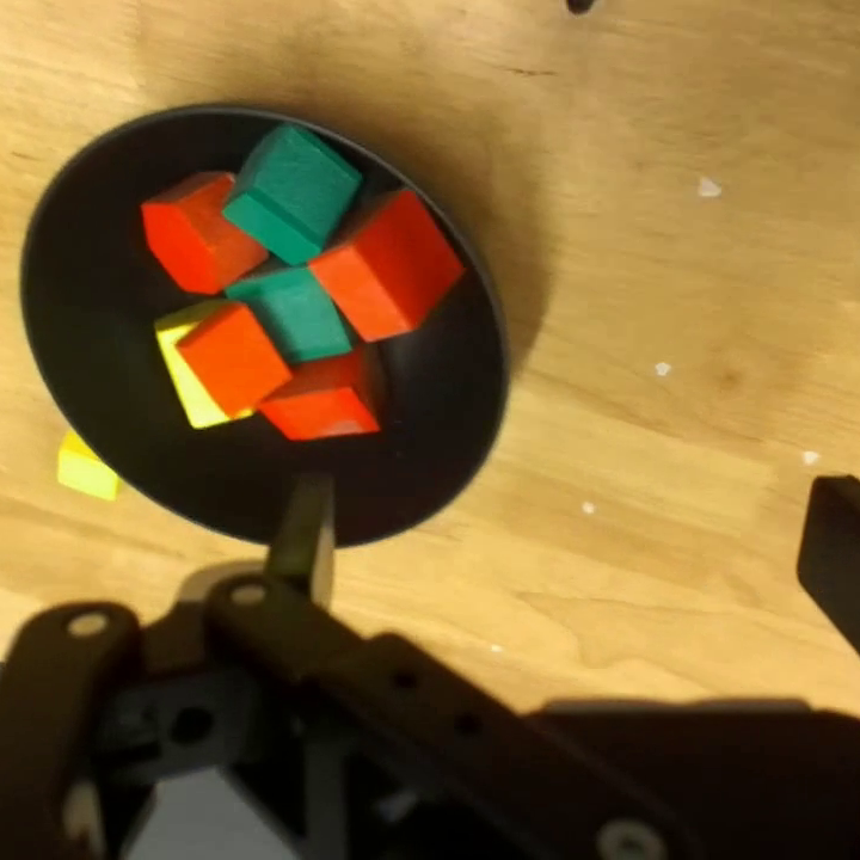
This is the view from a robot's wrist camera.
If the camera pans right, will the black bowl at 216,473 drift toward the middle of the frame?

no

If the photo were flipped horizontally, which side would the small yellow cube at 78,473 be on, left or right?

right

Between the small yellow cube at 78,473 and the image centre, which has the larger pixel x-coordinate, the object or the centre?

the centre

